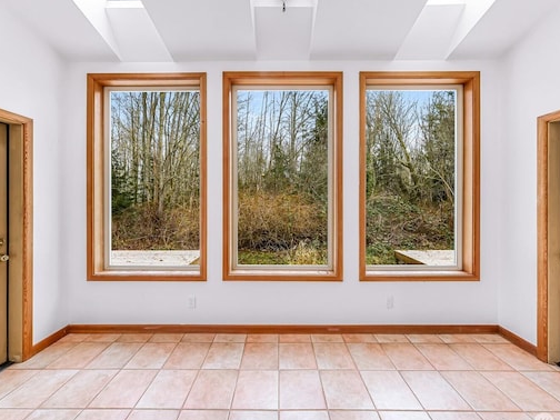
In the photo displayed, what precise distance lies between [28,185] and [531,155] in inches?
168

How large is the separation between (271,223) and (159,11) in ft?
6.97

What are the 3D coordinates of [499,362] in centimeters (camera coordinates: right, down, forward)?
(178, 124, 286)

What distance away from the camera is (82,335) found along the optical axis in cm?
342

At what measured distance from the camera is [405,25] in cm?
281

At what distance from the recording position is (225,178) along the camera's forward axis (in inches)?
135

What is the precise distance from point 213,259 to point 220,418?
1.55m

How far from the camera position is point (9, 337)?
9.53 ft

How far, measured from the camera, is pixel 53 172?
3.27m

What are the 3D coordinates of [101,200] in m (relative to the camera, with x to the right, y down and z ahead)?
(-1.85, -0.10, 3.61)

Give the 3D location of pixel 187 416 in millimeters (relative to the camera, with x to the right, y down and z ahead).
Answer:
(-569, 1261, 2163)

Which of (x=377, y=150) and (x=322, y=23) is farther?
(x=377, y=150)

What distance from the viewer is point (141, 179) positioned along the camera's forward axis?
11.9 ft

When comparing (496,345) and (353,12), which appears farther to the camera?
(496,345)

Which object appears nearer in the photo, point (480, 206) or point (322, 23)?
point (322, 23)

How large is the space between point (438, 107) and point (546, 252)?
5.54 ft

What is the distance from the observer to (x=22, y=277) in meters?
2.90

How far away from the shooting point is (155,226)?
3649 mm

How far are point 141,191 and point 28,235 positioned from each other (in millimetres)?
1055

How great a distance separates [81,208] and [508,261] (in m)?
4.19

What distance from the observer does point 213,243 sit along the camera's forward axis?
344 cm
